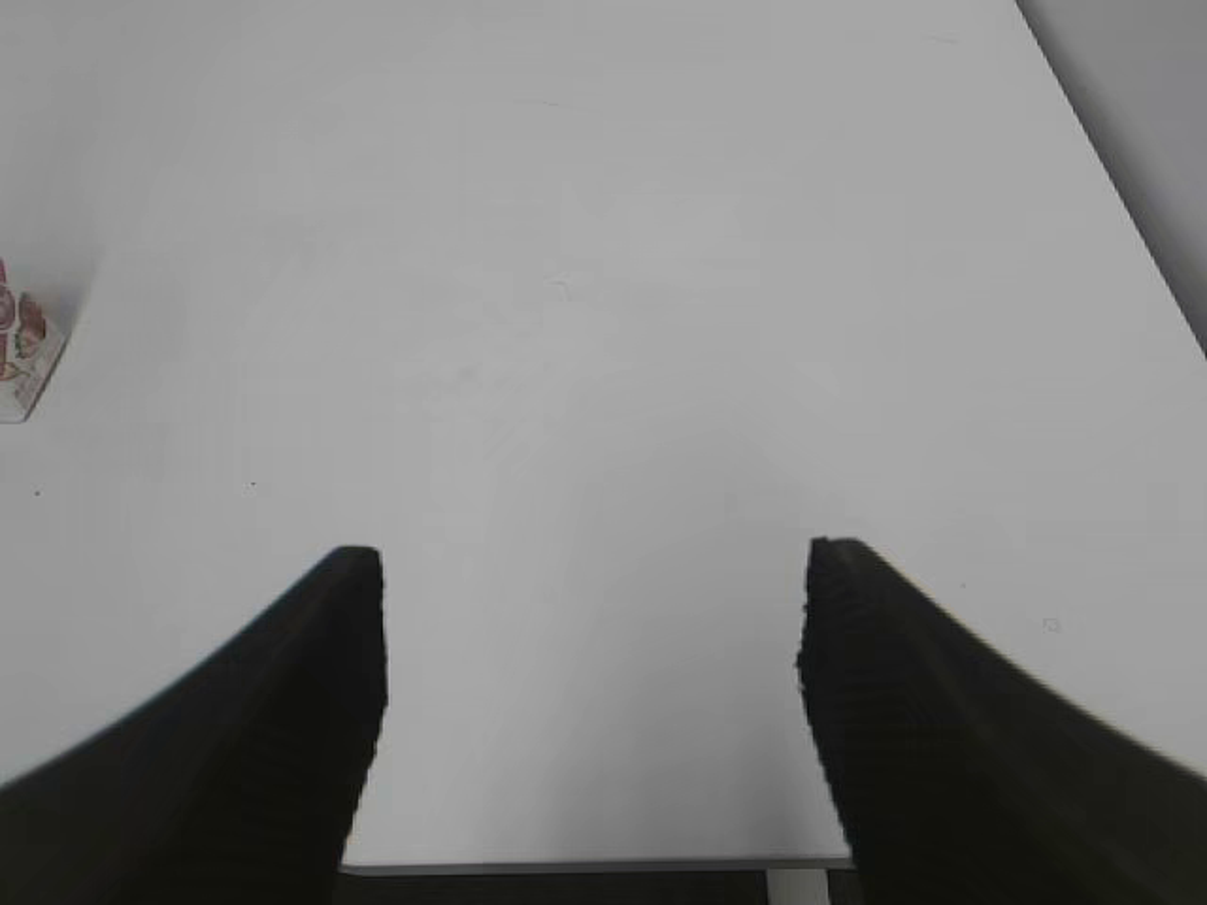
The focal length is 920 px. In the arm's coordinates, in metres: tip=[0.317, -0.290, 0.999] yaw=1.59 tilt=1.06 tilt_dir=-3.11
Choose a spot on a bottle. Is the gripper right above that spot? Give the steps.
Bottle: at (21, 347)
Where the gripper would land: below the picture
Error right in the picture ≈ -0.258 m
Error up in the picture ≈ 0.228 m
Picture right, in the arm's axes = (cos(yaw), sin(yaw)) = (cos(1.59), sin(1.59)) = (-0.019, 1.000)
Picture up, in the arm's axes = (-sin(yaw), cos(yaw)) = (-1.000, -0.019)
Move = error right * picture right + error up * picture up = -0.258 * (-0.019, 1.000) + 0.228 * (-1.000, -0.019) = (-0.223, -0.262) m
Target = tip + move = (0.317, -0.290) + (-0.223, -0.262) = (0.094, -0.552) m
Length of the move = sqrt((-0.223)^2 + (-0.262)^2) = 0.344 m
Lined up (within 0.02 m)? 0.344 >= 0.02, so no
